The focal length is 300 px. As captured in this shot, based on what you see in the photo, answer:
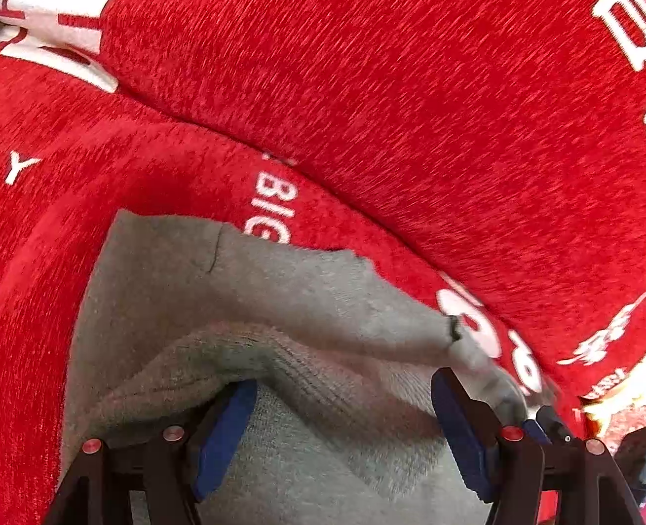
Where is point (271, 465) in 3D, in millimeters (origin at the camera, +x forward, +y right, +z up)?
(109, -24, -86)

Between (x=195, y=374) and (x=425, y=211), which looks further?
(x=425, y=211)

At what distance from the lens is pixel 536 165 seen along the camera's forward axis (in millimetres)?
176

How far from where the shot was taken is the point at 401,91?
162 millimetres

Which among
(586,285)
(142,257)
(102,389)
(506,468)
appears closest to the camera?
(506,468)

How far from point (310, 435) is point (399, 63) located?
0.680ft

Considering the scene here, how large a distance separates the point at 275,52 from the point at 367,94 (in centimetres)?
6.4

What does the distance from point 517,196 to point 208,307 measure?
22.6 cm

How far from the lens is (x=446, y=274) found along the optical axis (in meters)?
0.318

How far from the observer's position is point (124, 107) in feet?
0.649

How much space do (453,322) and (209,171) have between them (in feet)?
0.835

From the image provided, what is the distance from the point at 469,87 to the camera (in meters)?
0.151

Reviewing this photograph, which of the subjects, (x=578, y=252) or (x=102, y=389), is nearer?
(x=102, y=389)

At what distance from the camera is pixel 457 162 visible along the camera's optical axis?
0.189 m

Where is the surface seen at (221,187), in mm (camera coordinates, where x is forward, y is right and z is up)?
(205, -73, 54)

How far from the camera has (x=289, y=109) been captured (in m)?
0.187

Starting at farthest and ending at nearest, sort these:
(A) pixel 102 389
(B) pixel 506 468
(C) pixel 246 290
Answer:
(C) pixel 246 290
(A) pixel 102 389
(B) pixel 506 468

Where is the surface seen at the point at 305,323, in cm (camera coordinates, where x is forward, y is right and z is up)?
(17.7, -1.1, -3.6)

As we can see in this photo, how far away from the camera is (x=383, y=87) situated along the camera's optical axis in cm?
16.3

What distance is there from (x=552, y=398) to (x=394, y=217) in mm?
521

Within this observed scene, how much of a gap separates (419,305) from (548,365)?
0.388 m

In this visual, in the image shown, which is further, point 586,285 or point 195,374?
point 586,285

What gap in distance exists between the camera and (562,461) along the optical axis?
0.171ft
